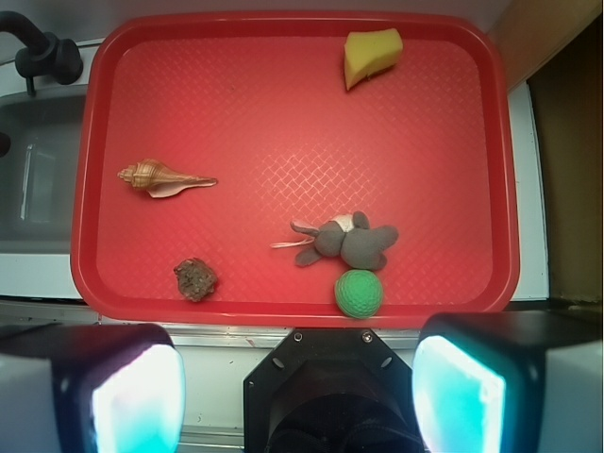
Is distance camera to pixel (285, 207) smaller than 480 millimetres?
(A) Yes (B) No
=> (A) Yes
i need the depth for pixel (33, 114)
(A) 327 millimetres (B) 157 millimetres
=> (A) 327 millimetres
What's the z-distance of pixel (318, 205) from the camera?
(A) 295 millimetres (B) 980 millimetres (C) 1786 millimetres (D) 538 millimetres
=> (A) 295 millimetres
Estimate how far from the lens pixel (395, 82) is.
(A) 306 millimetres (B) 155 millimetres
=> (A) 306 millimetres
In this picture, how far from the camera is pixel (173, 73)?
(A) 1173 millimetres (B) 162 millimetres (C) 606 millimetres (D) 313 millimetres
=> (D) 313 millimetres
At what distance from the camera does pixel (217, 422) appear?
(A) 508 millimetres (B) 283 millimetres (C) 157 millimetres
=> (B) 283 millimetres
